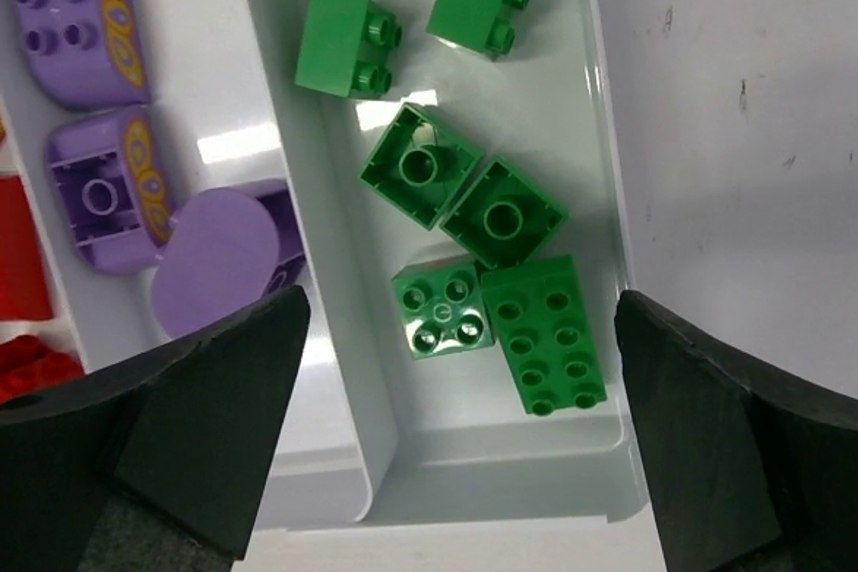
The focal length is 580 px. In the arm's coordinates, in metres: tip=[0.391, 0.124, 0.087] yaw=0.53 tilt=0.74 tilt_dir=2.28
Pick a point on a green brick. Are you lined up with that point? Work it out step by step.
Green brick: at (420, 163)
Spot straight below the gripper: (489, 264)
Error right in the picture ≈ -0.024 m
Error up in the picture ≈ 0.035 m
Picture right, in the arm's axes = (cos(yaw), sin(yaw)) = (cos(0.53), sin(0.53)) = (0.863, 0.506)
Picture up, in the arm's axes = (-sin(yaw), cos(yaw)) = (-0.506, 0.863)
Move = error right × picture right + error up × picture up = -0.024 × (0.863, 0.506) + 0.035 × (-0.506, 0.863) = (-0.038, 0.018) m
New position = tip + move = (0.391, 0.124) + (-0.038, 0.018) = (0.353, 0.142) m
Length of the move = √((-0.038)² + 0.018²) = 0.042 m
Lined up (within 0.02 m)? 0.042 ≥ 0.02, so no
